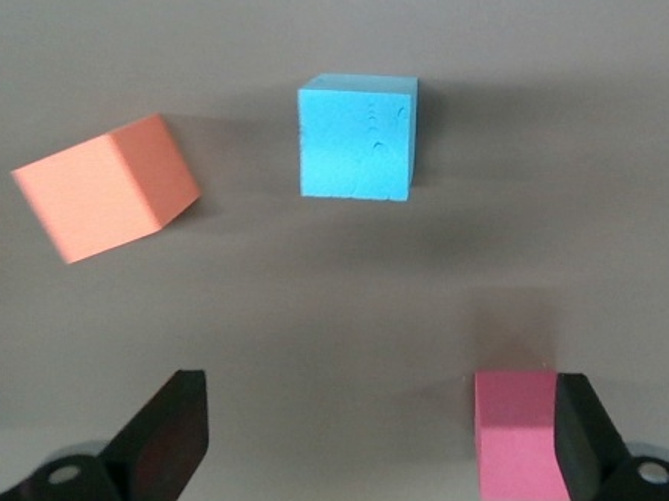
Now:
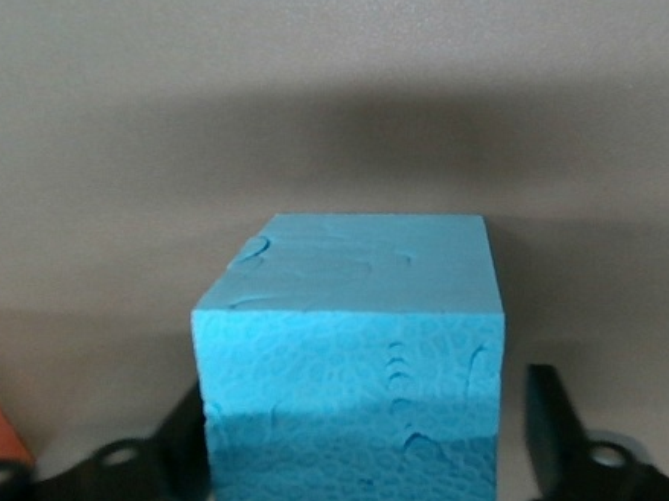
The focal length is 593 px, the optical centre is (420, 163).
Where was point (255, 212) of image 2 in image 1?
[312, 72]
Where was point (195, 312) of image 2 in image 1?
[300, 90]
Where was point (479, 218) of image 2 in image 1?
[415, 78]
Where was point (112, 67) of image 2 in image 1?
[251, 1]
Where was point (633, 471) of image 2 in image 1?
on the gripper
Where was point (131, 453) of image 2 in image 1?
on the gripper
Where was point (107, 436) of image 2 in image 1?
[235, 181]
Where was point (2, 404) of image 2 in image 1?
[187, 162]
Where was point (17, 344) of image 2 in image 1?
[196, 132]
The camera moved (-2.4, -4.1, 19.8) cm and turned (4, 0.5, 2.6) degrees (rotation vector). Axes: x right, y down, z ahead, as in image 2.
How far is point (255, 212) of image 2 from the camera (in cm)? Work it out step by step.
Same point in image 1: (312, 72)
Lens distortion: small
With the camera's turn undone = (312, 72) rotated by (-4, -0.5, -2.6) degrees = (304, 119)
Disparity in y = 119 − 212 = -93 px
Pixels from centre = 119 − 163 = -44 px
Depth = (focal length × move down − pixels from centre × move ahead) / disparity = (593 × (-4.1) − (-44) × 19.8) / (-93) = (-2431.3 − (-871.2)) / (-93) = -1560.1 / (-93) = 16.8 cm
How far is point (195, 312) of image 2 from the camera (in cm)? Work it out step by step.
Same point in image 1: (300, 90)
Lens distortion: small
With the camera's turn undone = (300, 90) rotated by (-4, -0.5, -2.6) degrees = (293, 137)
Disparity in y = 137 − 312 = -175 px
Pixels from centre = 137 − 163 = -26 px
Depth = (focal length × move down − pixels from centre × move ahead) / disparity = (593 × (-4.1) − (-26) × 19.8) / (-175) = (-2431.3 − (-514.8)) / (-175) = -1916.5 / (-175) = 11.0 cm
